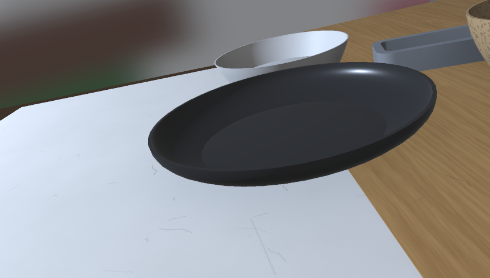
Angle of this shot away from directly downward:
69°
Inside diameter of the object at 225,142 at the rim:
6.5in
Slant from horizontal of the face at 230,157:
0°
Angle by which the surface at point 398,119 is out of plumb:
70°
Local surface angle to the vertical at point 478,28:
9°
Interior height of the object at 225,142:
0.8in
